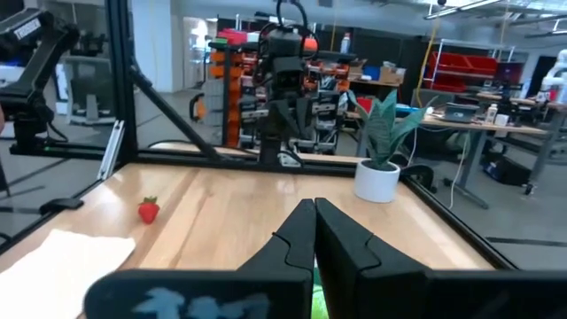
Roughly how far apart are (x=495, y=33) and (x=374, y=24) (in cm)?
197.4

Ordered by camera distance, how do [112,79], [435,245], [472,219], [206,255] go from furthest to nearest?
[472,219] → [112,79] → [435,245] → [206,255]

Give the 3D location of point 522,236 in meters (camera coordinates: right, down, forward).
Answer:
(1.901, 0.603, 2.271)

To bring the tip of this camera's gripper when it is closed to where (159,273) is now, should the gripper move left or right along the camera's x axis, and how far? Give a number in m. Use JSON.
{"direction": "left", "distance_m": 0.026}

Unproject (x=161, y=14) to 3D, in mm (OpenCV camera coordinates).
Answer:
(-2054, -2429, 4706)

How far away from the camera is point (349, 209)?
1.963 feet

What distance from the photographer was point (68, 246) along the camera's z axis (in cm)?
39.0

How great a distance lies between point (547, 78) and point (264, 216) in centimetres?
374.3

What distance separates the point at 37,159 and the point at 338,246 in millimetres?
3576

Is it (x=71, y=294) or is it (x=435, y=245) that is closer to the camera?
(x=71, y=294)

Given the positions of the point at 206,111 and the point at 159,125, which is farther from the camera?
the point at 159,125

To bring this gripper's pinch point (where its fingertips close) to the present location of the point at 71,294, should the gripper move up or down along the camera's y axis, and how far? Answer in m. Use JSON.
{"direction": "down", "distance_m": 0.135}

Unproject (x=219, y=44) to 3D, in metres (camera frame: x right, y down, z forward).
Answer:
(-0.578, -1.015, 2.489)

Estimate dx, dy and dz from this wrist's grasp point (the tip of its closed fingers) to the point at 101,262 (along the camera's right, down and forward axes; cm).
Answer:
(-25.5, 11.6, 26.7)

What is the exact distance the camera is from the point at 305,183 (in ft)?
2.307

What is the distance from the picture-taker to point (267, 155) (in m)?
0.753

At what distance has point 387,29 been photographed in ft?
14.906

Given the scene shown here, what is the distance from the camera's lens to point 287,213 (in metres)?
0.560

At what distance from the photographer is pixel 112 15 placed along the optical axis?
61.4 cm

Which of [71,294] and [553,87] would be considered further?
[553,87]

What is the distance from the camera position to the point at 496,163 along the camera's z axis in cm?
344.8

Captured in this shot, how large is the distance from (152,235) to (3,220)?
2095mm

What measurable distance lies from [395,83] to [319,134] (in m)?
2.057

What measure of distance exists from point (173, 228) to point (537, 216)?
131.42 inches

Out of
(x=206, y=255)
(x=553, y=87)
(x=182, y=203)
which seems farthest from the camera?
(x=553, y=87)

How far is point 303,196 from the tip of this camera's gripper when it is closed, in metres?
0.533

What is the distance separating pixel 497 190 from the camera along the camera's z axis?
3.150 meters
